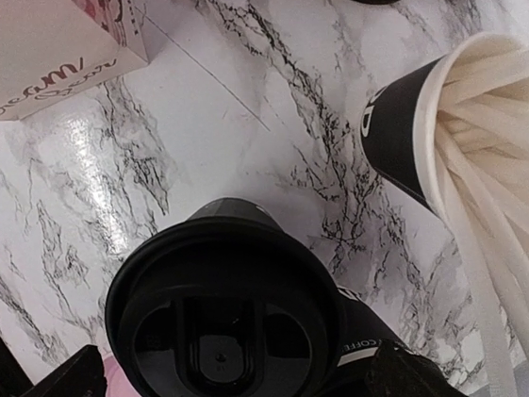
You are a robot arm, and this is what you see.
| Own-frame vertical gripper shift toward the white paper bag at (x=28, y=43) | Up |
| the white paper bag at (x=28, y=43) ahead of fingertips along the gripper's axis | 54 mm |
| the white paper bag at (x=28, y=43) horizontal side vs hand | Left |
